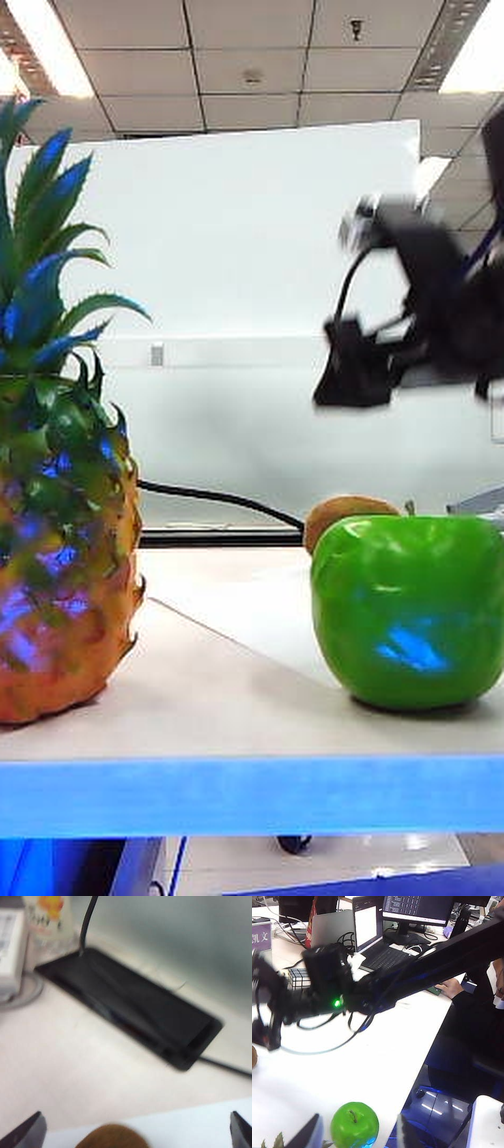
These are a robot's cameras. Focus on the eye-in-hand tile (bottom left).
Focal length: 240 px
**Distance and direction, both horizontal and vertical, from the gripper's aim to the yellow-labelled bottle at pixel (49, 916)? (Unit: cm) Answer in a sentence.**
Move the gripper 15.3 cm to the left and 3.0 cm up.

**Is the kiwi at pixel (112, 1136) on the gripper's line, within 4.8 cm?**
no

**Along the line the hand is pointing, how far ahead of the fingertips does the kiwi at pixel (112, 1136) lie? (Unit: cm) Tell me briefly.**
3.6 cm more.

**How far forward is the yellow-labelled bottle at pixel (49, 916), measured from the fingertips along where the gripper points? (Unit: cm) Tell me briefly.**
30.1 cm.

